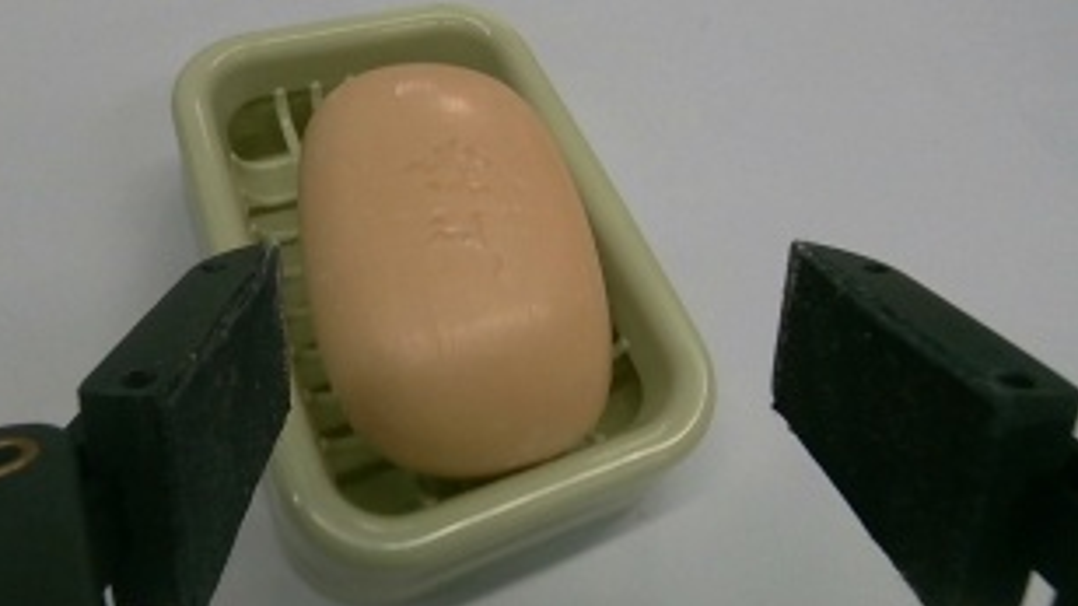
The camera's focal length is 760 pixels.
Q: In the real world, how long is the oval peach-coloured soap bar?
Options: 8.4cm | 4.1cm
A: 8.4cm
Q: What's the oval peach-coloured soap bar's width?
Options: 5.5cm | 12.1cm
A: 5.5cm
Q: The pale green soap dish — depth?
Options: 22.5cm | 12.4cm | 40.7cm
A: 12.4cm
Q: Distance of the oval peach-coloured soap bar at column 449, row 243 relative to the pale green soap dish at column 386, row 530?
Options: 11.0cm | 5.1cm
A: 5.1cm
